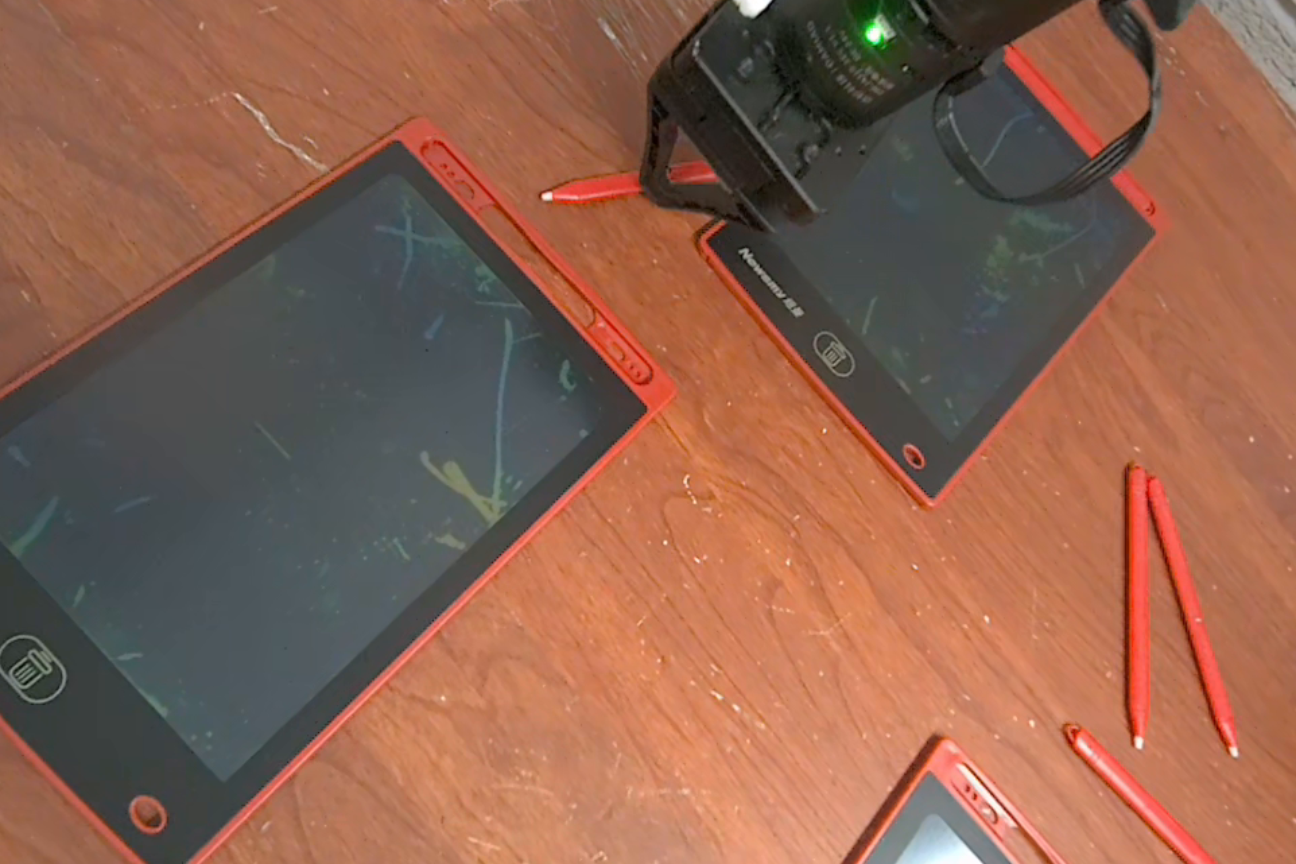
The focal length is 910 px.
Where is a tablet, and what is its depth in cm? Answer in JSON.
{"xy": [175, 546], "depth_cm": 28.4}
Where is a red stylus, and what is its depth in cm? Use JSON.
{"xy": [1083, 743], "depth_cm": 35.8}
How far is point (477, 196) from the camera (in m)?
0.351
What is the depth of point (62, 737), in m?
0.262
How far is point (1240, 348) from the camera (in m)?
0.454
